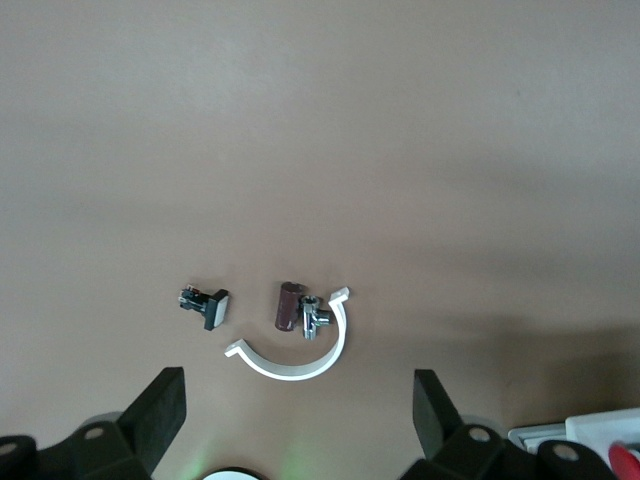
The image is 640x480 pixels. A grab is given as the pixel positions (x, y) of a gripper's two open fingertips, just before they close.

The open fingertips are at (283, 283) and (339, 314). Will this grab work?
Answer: No

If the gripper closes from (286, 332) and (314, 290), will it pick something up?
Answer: Yes

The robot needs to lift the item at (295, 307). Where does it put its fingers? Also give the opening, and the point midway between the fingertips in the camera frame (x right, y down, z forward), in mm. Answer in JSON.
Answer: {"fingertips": [[289, 333], [312, 289]], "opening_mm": 78, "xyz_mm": [-31, 92, 531]}

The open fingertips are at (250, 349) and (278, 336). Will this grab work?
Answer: No

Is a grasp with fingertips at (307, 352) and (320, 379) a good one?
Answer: Yes

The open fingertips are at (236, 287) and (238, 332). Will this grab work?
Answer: No

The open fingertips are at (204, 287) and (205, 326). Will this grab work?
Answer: Yes

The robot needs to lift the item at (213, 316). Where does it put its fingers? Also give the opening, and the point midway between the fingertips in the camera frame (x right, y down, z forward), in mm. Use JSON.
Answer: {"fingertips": [[174, 291], [235, 305]], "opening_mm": 89, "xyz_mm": [-165, 75, 538]}

